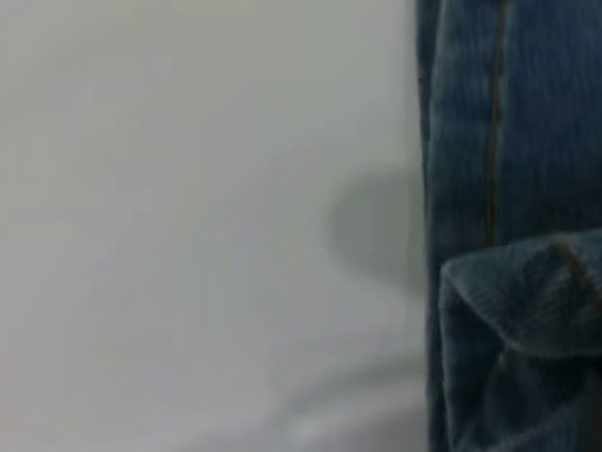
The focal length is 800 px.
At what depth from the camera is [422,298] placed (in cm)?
16.1

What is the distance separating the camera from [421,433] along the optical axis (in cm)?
15.6

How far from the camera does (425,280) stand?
0.162 meters

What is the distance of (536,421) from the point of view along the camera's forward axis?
148mm
